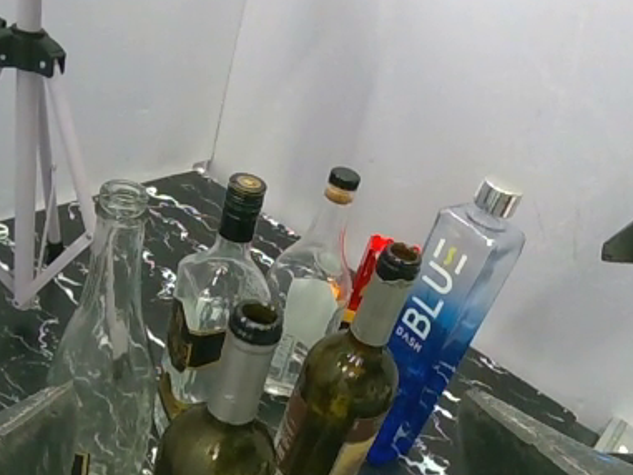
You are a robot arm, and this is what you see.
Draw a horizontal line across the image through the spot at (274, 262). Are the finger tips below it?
Yes.

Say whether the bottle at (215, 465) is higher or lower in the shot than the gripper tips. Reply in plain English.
In the shot, the bottle at (215, 465) appears lower than the gripper tips.

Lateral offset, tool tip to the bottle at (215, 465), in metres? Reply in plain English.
To line the gripper up with the bottle at (215, 465), it needs to move 0.031 metres to the left.

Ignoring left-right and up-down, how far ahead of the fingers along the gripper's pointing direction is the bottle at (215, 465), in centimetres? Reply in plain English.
The forward offset of the bottle at (215, 465) from the gripper's fingertips along the tool axis is 8.9 centimetres.

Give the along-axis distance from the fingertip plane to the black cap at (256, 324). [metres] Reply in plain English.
Counting only the direction the gripper points, the black cap at (256, 324) is ahead of the jaw tips by 0.127 metres.

